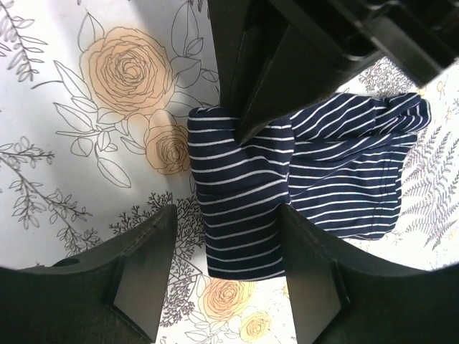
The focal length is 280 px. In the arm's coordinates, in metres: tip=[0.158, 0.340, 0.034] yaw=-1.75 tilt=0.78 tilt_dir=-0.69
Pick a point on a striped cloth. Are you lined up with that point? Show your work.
Striped cloth: pixel (328, 159)
Spot straight below the gripper: (227, 211)
Gap right in the image ≈ 0.069 m
Gap up in the image ≈ 0.023 m
Image right, in the arm's axes = (cos(yaw), sin(yaw)) = (cos(-1.75), sin(-1.75)) = (-0.178, -0.984)
Image up, in the arm's axes = (-sin(yaw), cos(yaw)) = (0.984, -0.178)
Move = gap right × image right + gap up × image up = 0.069 × (-0.178, -0.984) + 0.023 × (0.984, -0.178) = (0.010, -0.072) m
Goal = tip + move = (0.158, 0.340) + (0.010, -0.072) = (0.168, 0.268) m
Distance to move = √(0.010² + (-0.072)²) = 0.073 m
Lined up (within 0.02 m)? 0.073 ≥ 0.02, so no
